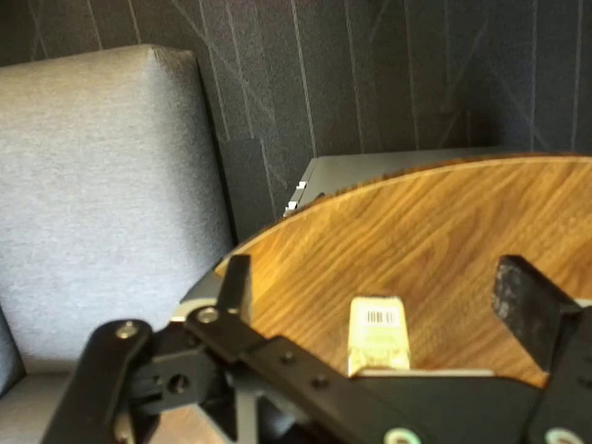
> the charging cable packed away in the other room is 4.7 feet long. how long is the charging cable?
the charging cable is 4.7 feet long.
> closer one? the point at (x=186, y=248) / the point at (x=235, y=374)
the point at (x=235, y=374)
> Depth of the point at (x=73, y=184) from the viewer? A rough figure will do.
1077 millimeters
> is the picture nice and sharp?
not really, it's a bit soft and grainy.
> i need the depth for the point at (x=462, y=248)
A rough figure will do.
348 millimeters
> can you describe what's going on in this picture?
a black gripper is reaching over a rounded wooden table with a small pale yellow item with a barcode on it. a light grey upholstered seat is off to the left, and the floor behind is dark carpet with thin lines.
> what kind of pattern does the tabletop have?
brown wood grain
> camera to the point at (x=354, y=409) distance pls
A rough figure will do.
75 millimeters
